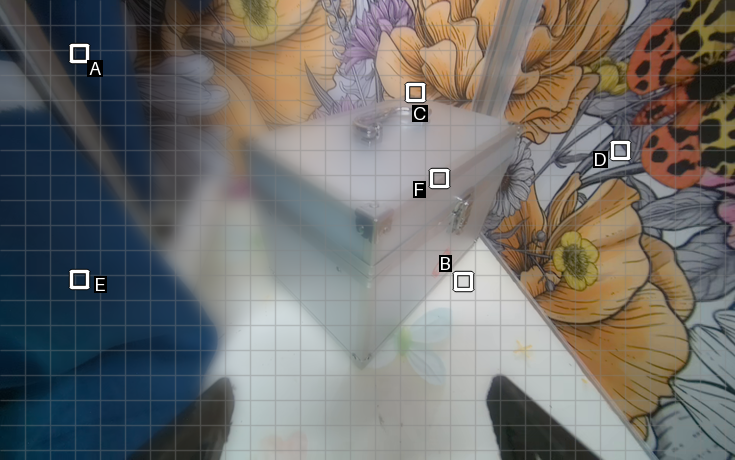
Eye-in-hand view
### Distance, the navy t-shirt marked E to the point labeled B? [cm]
~34.9 centimeters

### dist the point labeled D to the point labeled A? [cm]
~46.8 centimeters

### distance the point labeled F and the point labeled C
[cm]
~29.4 centimeters

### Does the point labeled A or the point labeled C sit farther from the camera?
the point labeled C

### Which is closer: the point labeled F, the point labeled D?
the point labeled F

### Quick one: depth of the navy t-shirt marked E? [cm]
~15.8 centimeters

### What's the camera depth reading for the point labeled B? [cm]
~32.8 centimeters

